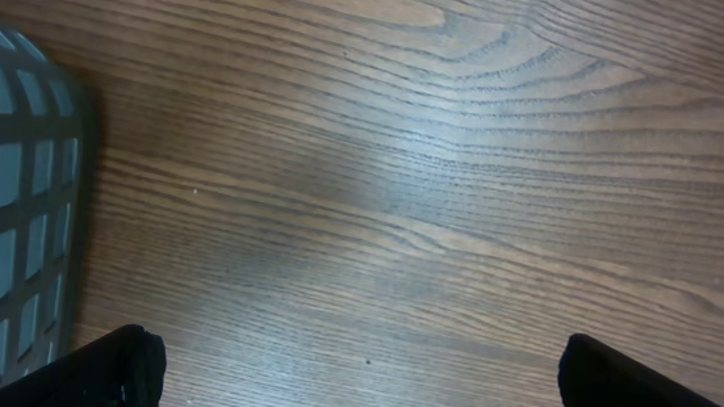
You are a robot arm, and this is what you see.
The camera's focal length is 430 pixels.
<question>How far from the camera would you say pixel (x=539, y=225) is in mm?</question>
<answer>273</answer>
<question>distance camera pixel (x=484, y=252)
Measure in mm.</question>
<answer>273</answer>
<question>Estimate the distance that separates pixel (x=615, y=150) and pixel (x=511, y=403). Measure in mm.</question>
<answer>183</answer>
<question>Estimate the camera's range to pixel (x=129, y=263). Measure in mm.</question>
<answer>255</answer>
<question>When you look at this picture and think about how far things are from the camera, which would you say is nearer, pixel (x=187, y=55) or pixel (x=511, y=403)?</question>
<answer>pixel (x=187, y=55)</answer>
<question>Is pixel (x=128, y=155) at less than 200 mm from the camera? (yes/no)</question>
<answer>no</answer>
